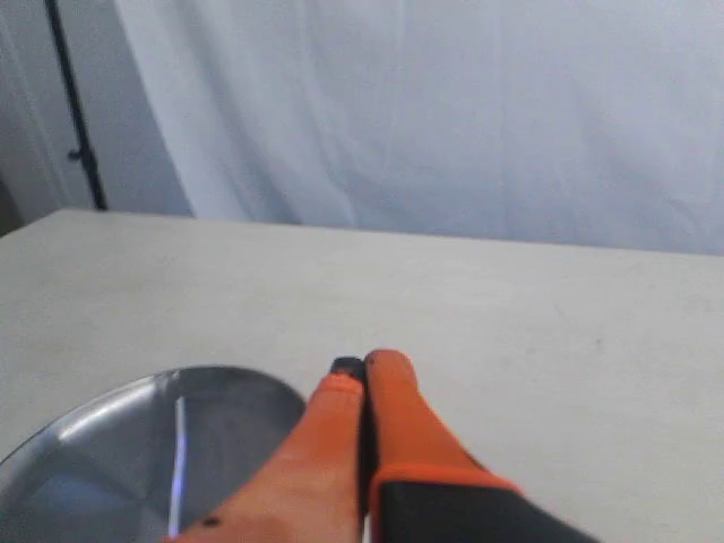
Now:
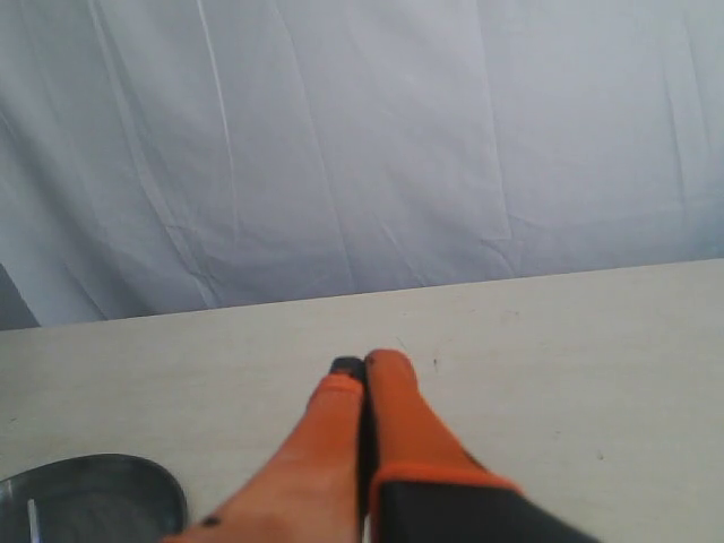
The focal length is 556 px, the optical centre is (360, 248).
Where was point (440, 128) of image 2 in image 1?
[652, 60]
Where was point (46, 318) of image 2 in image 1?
[201, 208]
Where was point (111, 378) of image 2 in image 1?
[257, 285]
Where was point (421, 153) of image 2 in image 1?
[620, 88]
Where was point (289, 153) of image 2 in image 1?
[459, 72]
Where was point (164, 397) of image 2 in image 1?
[305, 317]
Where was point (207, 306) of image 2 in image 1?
[349, 224]
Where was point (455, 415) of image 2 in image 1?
[622, 416]
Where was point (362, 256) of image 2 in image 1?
[521, 196]
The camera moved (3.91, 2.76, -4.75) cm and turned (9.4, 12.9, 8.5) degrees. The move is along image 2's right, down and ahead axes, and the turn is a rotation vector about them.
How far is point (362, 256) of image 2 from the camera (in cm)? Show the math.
Same point in image 1: (521, 196)
Lens distortion: small
Without the rotation = (521, 196) rotated by (-9.4, -12.9, -8.5) degrees = (389, 275)
Disparity in x = 389 − 362 = 27 px
Pixels from centre = 389 − 360 = 29 px
Depth = (focal length × move right − pixels from centre × move ahead) ÷ disparity = (556 × 3.91 − 29 × (-4.75)) ÷ 27 = (2173.96 − (-137.75)) ÷ 27 = 2311.71 ÷ 27 = 85.6 cm
